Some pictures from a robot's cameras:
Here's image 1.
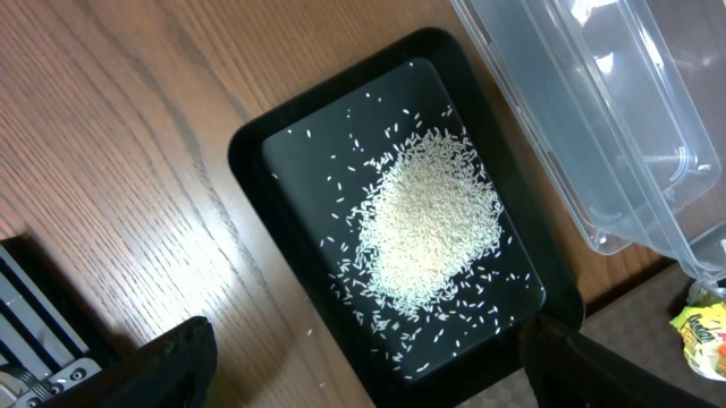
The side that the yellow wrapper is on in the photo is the right.
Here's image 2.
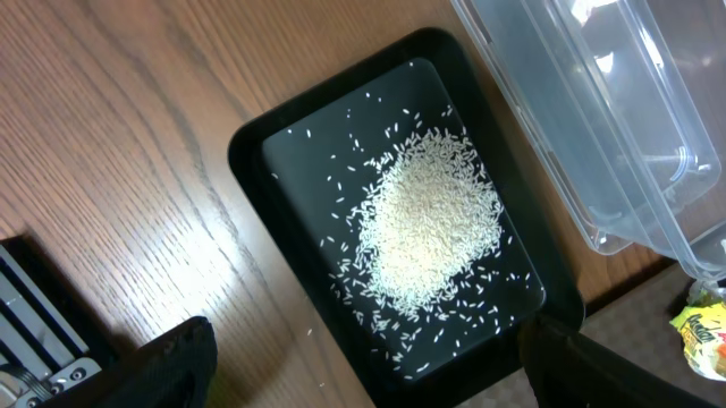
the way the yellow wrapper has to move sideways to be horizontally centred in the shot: left.
